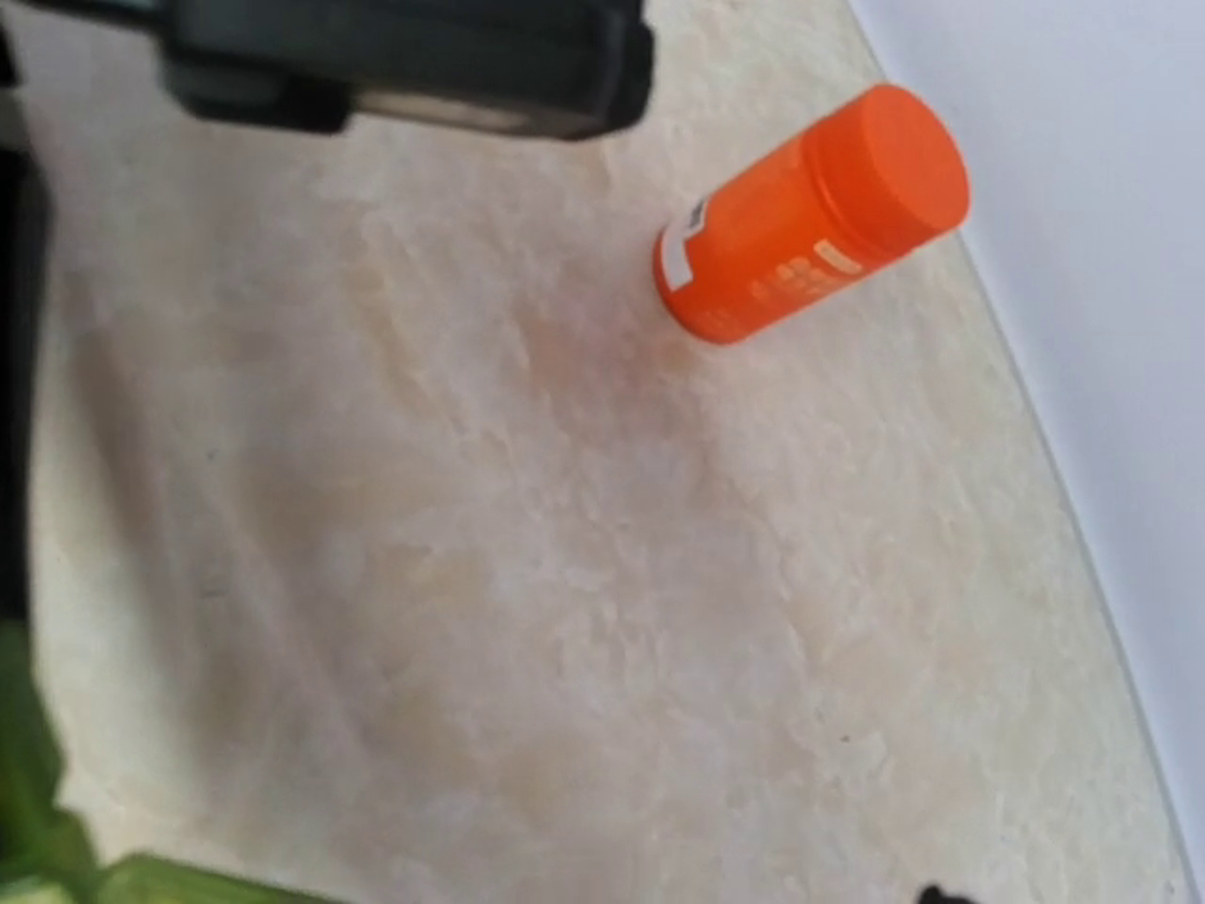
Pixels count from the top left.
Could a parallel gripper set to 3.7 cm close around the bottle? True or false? false
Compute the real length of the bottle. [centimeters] 11.5 cm
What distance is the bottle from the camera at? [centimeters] 26.8 cm
